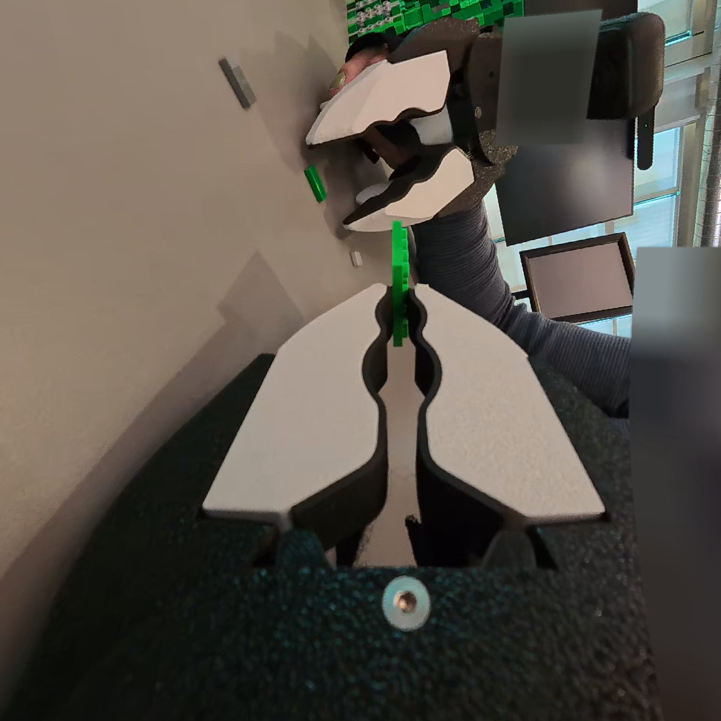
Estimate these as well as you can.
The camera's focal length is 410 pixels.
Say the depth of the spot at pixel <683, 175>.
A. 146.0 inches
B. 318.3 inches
A.
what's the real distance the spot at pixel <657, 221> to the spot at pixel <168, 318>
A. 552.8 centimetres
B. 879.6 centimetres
A.
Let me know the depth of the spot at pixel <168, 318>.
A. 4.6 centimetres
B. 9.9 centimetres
B.
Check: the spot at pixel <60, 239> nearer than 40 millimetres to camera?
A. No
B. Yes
A.
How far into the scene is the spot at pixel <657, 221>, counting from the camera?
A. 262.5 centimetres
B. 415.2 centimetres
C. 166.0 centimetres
B.
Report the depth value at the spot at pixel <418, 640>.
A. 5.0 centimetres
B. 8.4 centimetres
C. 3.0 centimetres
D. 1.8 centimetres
A.
